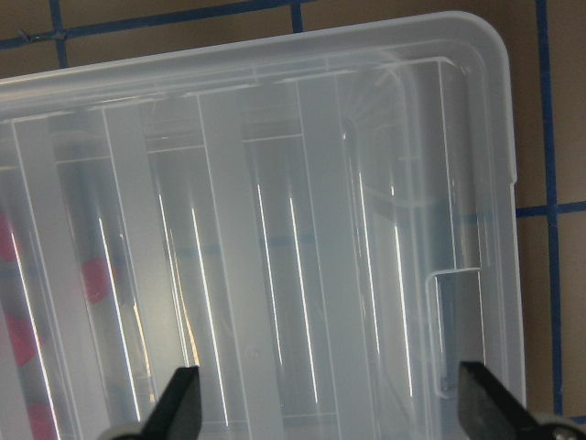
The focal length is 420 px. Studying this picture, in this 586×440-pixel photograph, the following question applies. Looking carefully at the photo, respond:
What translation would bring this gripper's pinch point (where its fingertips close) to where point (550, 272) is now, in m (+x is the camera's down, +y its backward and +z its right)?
(-0.002, -0.284, 0.254)

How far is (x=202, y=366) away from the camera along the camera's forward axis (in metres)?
0.468

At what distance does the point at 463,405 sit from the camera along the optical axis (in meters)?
0.142

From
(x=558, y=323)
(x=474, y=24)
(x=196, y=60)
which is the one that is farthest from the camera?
(x=558, y=323)

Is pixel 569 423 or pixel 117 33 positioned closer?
pixel 117 33

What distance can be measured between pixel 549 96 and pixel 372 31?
0.828 ft

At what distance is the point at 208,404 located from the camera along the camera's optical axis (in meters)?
0.474

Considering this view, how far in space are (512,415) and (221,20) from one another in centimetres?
42.1

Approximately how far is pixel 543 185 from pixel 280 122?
0.905 ft

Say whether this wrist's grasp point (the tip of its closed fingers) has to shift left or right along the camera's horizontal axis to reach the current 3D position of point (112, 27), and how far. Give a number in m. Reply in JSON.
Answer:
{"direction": "left", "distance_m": 0.200}

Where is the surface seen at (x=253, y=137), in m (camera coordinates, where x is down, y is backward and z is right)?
(-0.081, -0.431, -0.046)

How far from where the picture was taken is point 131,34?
1.404ft

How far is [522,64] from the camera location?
0.416 metres

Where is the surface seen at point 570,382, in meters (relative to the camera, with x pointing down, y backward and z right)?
(0.181, -0.460, 0.298)

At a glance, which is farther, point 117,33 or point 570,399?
point 570,399

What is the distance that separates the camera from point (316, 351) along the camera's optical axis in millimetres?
460

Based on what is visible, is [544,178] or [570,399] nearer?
[544,178]

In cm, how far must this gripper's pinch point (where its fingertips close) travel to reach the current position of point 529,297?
37.2

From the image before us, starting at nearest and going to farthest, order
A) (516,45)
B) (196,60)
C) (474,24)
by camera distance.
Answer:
(474,24)
(196,60)
(516,45)

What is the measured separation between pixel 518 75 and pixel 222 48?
12.02 inches

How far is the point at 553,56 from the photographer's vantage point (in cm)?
41.4

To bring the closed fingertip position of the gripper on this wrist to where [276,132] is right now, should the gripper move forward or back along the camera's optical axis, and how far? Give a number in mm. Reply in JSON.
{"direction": "forward", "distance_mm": 270}

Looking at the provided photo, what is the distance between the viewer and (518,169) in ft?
1.412

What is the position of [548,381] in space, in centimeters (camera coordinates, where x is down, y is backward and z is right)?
(18.0, -46.0, 27.3)

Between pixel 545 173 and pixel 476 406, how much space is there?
0.372 m

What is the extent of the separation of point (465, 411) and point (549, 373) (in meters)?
0.401

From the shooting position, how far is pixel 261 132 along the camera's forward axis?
1.410ft
